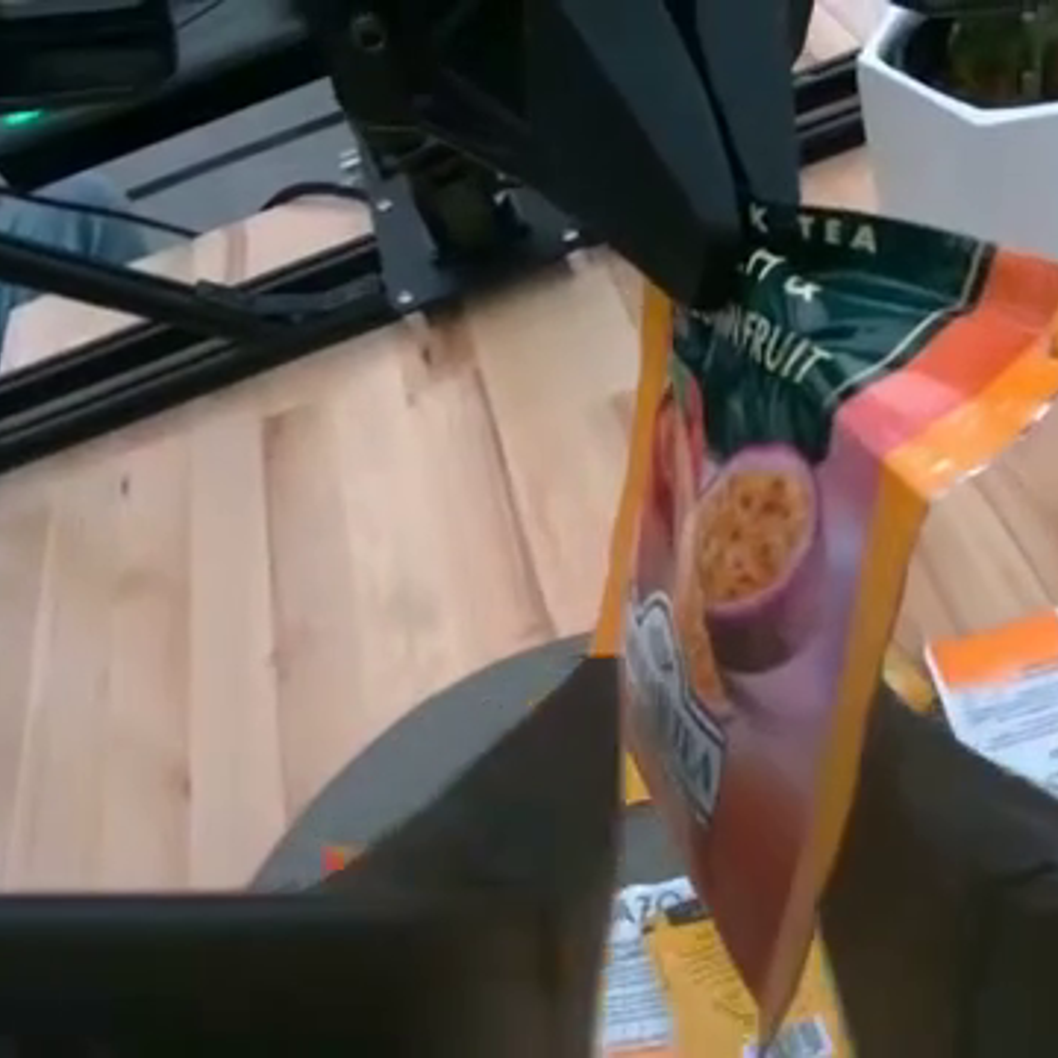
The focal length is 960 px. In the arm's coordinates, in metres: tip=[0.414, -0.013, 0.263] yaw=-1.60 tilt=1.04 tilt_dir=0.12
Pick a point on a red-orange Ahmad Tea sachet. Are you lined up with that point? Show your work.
Red-orange Ahmad Tea sachet: at (897, 342)
Going straight down, the gripper lands at: (709, 697)
Offset right in the picture ≈ 0.023 m
Offset up in the picture ≈ 0.006 m
Picture right, in the arm's axes = (cos(yaw), sin(yaw)) = (cos(-1.60), sin(-1.60)) = (-0.029, -1.000)
Picture up, in the arm's axes = (-sin(yaw), cos(yaw)) = (1.000, -0.029)
Move = offset right × picture right + offset up × picture up = 0.023 × (-0.029, -1.000) + 0.006 × (1.000, -0.029) = (0.005, -0.023) m
New position = tip + move = (0.414, -0.013) + (0.005, -0.023) = (0.419, -0.036) m
Length of the move = √(0.005² + (-0.023)²) = 0.024 m
Lined up (within 0.02 m)? 0.024 ≥ 0.02, so no
